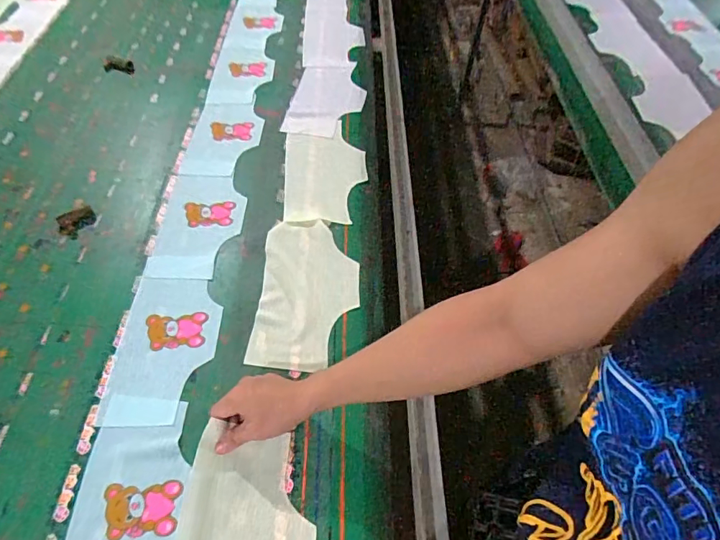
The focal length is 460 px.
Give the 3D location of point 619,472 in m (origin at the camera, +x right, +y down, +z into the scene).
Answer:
(0.182, 0.144, 0.325)

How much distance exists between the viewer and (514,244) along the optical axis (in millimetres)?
1944

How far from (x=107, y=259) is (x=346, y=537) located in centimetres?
54.9

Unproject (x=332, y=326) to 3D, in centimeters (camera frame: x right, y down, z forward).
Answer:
(-4.1, 8.3, 66.3)

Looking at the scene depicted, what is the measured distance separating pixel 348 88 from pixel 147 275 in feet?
1.990

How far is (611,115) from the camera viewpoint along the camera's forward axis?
3.581 feet

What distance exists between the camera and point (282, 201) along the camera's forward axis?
2.702 feet

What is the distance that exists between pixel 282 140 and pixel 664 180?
75.8 cm

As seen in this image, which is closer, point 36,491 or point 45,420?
point 36,491

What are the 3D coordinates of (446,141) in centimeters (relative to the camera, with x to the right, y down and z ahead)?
(43.7, -65.1, 247.9)

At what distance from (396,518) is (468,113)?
248.7cm

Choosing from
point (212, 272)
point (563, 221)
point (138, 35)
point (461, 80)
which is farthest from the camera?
point (461, 80)

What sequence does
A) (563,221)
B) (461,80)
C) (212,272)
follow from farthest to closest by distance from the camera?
(461,80)
(563,221)
(212,272)

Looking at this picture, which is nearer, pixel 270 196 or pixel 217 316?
pixel 217 316

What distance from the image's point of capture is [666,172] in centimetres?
28.3

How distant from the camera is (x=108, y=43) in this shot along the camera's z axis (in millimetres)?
1101

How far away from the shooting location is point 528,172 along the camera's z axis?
2.160 metres

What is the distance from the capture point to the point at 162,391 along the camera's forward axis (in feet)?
1.922

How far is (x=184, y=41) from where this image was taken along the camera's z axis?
3.705ft

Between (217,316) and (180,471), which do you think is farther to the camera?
(217,316)

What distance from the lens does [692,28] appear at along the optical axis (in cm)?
123.9

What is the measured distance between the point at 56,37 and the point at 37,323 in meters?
0.834

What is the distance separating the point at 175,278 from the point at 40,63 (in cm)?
73.1
